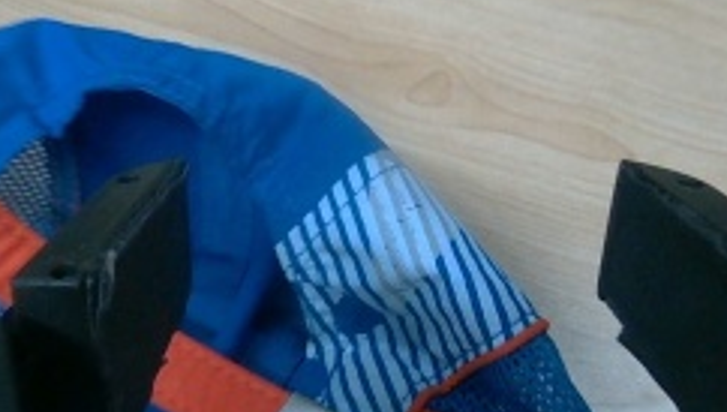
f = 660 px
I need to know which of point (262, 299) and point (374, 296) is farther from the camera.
point (262, 299)
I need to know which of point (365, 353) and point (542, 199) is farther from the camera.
point (542, 199)
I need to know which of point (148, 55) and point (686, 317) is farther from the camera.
point (148, 55)
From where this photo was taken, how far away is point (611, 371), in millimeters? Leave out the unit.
155
